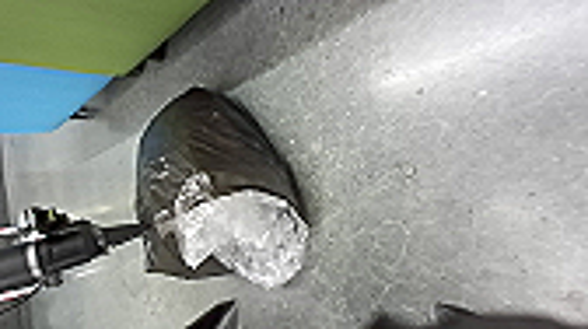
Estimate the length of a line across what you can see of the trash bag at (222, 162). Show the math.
Physical size ≈ 33.5 cm
Endpoints: (222, 96), (222, 271)
Size in the image = 271 − 96 = 175 px
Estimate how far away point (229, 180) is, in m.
0.444
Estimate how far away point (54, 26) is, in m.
0.526
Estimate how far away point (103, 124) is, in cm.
110.2
